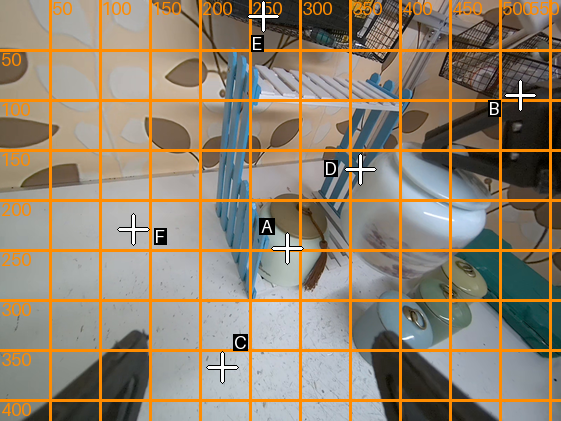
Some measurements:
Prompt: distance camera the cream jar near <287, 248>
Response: 354 mm

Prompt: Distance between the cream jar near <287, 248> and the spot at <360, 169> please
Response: 265 mm

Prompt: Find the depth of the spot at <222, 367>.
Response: 312 mm

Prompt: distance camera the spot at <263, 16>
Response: 339 mm

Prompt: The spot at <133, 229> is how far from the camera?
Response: 420 mm

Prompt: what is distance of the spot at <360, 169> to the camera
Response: 517 mm

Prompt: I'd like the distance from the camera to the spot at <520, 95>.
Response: 202 mm

